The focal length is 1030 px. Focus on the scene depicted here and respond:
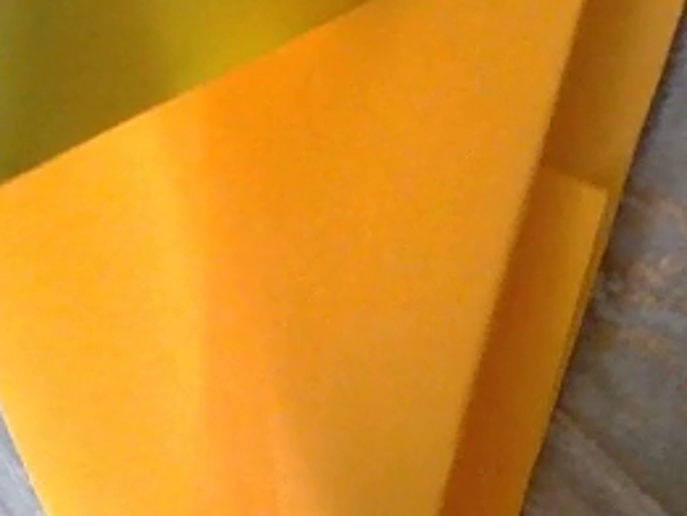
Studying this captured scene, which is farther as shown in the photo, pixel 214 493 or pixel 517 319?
pixel 214 493

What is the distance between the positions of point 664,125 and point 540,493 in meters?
0.031

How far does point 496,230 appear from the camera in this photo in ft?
0.248

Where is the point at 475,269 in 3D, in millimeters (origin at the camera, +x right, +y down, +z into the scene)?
(10, 1, 77)

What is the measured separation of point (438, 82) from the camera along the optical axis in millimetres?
75

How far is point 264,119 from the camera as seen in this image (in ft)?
0.277

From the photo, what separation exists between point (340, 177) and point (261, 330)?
17mm

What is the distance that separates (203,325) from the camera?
0.314ft

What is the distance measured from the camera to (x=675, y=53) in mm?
69

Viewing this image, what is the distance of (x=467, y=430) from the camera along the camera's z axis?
8.2cm

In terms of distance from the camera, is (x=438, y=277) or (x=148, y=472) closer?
(x=438, y=277)

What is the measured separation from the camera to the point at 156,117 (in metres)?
0.094

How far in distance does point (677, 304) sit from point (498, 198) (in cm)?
1.5

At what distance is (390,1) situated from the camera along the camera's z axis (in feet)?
0.249

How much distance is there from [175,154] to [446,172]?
28mm

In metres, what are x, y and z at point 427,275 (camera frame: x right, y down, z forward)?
(0.006, 0.001, 0.079)

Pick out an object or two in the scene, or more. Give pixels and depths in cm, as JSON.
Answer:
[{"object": "paper", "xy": [330, 288], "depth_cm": 8.4}]
